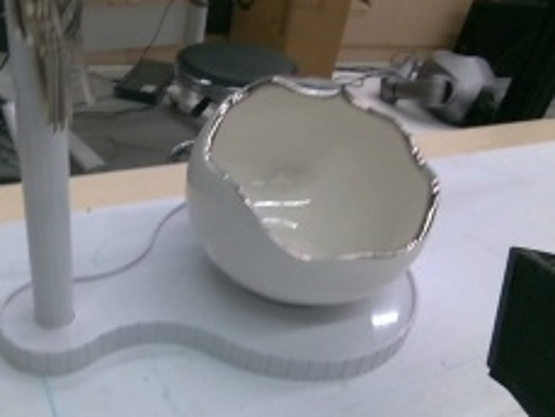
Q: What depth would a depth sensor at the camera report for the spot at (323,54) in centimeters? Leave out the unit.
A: 240.5
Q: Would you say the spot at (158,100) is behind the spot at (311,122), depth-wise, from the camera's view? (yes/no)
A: Yes
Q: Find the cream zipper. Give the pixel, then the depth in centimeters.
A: Cream zipper not visible
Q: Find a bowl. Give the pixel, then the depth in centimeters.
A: (309,207), 34.9 cm
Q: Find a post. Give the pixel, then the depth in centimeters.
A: (49,212), 21.7 cm
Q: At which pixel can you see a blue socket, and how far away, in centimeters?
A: Blue socket not visible
